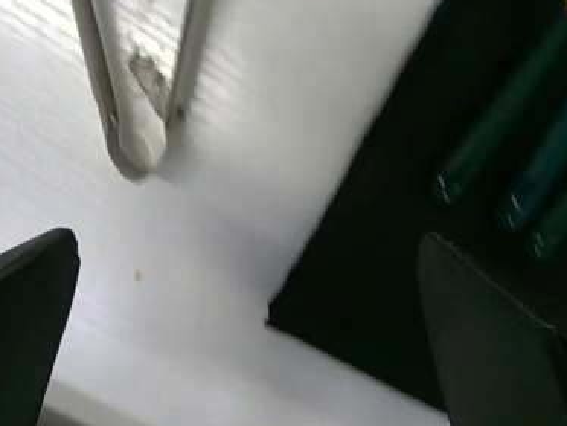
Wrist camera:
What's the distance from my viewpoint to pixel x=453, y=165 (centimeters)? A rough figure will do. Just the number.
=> 22
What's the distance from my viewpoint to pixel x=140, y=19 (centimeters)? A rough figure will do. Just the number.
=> 22
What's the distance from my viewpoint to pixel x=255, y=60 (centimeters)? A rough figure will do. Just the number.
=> 22
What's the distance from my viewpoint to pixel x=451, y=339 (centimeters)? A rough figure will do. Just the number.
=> 12
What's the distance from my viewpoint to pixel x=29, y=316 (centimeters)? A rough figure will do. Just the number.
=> 12
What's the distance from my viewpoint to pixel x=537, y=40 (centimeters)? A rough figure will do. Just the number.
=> 21
